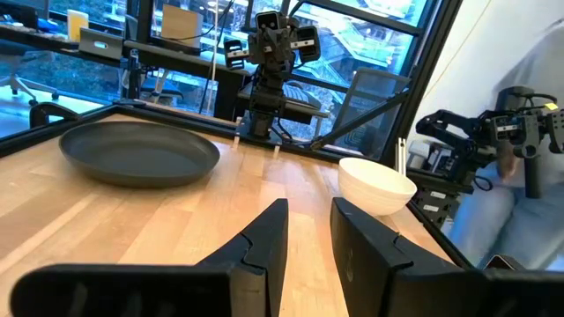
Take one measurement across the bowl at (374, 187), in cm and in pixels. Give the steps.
True size ≈ 13.5 cm
Opposite edges: (339, 167), (404, 205)
Apparent size = √((404 - 339)² + (205 - 167)²) = 75 px
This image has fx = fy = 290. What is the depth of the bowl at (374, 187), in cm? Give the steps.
Distance from the camera = focal length × true size / apparent size = 290 × 13.5 / 75 = 52.2 cm
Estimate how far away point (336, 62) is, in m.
3.351
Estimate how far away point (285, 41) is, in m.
0.539
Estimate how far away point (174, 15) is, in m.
1.187
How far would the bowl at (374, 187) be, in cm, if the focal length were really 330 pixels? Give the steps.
Distance from the camera = focal length × true size / apparent size = 330 × 13.5 / 75 = 59.4 cm
